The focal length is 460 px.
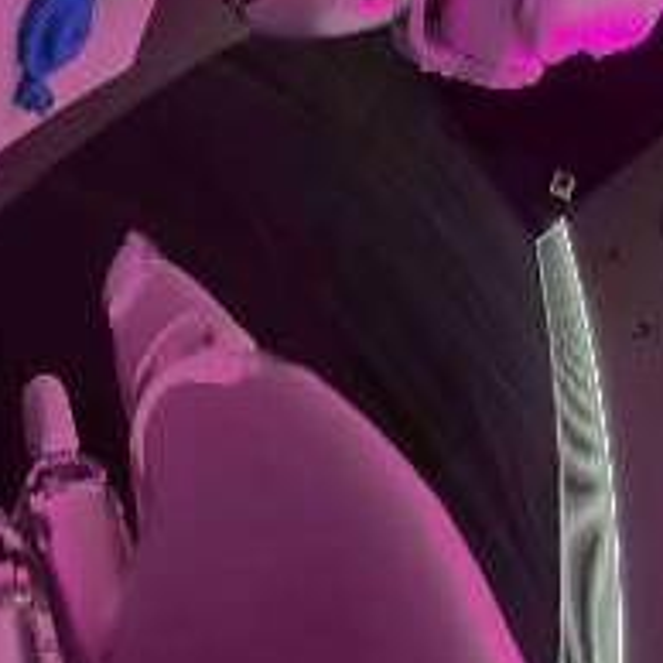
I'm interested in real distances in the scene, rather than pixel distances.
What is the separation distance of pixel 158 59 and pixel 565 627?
1.693 m

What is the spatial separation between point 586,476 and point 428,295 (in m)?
0.951

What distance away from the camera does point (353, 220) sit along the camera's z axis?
1.274 metres

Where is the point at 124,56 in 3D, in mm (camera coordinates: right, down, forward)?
(-172, -212, 377)

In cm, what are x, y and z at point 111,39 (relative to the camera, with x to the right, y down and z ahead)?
(-16.3, -20.2, 33.1)

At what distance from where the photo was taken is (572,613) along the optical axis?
4.628 ft

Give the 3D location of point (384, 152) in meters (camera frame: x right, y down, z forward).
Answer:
(0.200, -0.502, 1.634)

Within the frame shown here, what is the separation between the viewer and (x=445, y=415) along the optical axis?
1245 mm

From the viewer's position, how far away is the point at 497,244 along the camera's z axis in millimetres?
2181

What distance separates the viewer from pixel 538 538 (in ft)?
4.758

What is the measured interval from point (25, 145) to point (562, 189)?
3102 millimetres

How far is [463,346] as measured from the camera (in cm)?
147.3

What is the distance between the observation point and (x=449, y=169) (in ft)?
6.889

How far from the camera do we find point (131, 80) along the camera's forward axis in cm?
44.0

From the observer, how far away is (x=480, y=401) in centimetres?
143.1
